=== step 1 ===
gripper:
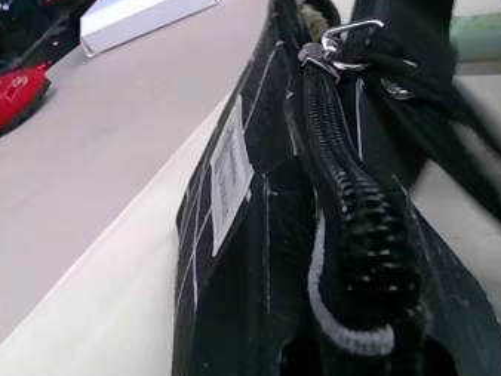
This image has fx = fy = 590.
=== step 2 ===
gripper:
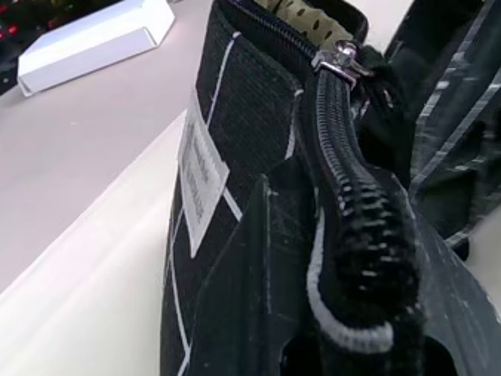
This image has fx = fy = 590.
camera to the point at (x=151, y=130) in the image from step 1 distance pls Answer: Close to 0.39 m.
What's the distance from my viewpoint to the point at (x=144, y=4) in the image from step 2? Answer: The depth is 0.58 m.
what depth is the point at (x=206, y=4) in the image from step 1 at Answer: 0.58 m, roughly.
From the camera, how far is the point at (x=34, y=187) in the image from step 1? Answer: Depth: 0.42 m.
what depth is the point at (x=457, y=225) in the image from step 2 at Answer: 0.12 m, roughly.
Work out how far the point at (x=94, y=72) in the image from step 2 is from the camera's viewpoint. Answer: Maybe 0.60 m.
